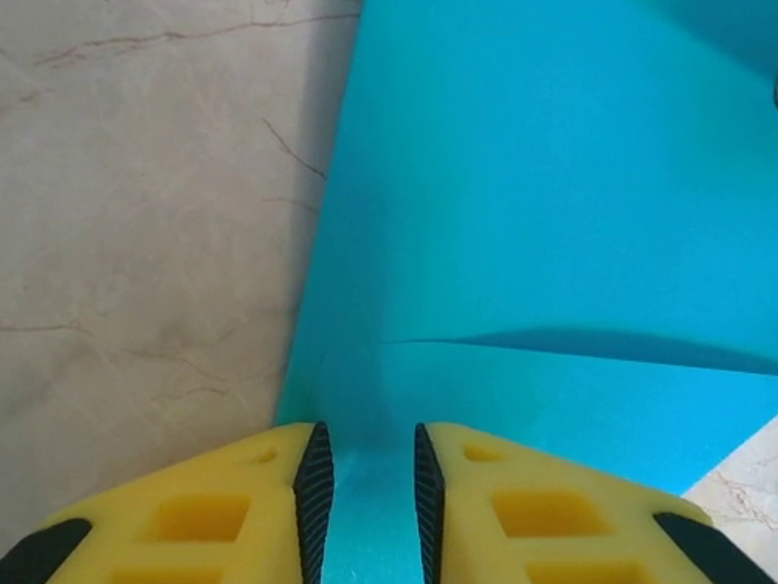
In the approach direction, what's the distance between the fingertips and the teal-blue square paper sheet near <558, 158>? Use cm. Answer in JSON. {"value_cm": 2.8}
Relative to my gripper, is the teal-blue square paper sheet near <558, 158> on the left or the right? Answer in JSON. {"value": "right"}
